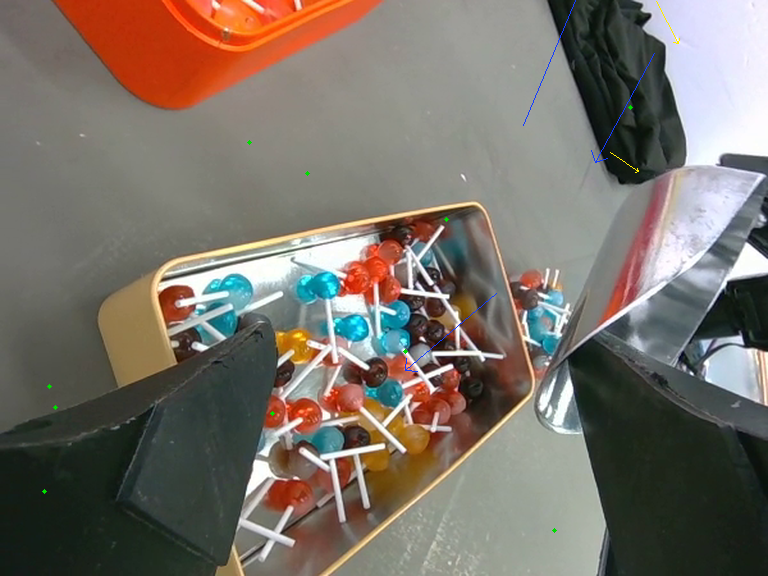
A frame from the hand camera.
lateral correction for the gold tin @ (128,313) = left
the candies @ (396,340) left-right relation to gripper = left
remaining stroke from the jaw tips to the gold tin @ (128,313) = 0.7 cm
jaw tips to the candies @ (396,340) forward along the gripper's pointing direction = 6.1 cm
